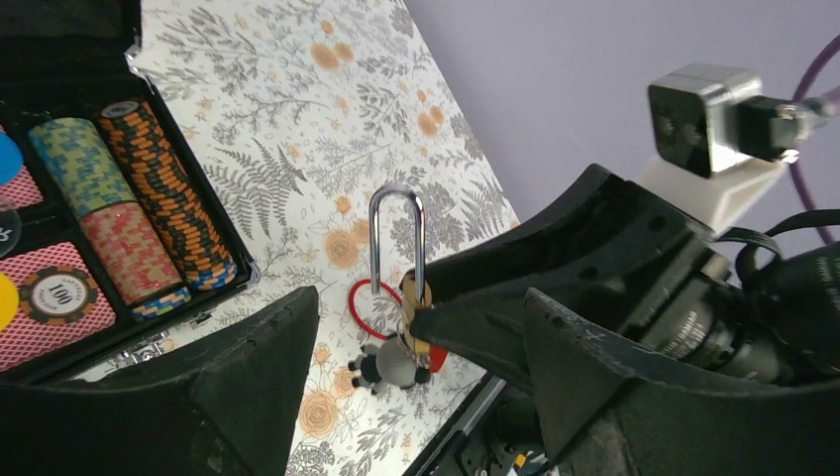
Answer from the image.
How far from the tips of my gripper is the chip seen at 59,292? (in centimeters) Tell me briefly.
27 centimetres away.
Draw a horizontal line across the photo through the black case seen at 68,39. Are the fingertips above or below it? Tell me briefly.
The fingertips appear below the black case seen at 68,39 in the photo.
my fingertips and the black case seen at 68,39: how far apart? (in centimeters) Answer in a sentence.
It's 35 centimetres.
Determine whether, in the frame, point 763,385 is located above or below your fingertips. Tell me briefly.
Point 763,385 appears below the fingertips in the frame.
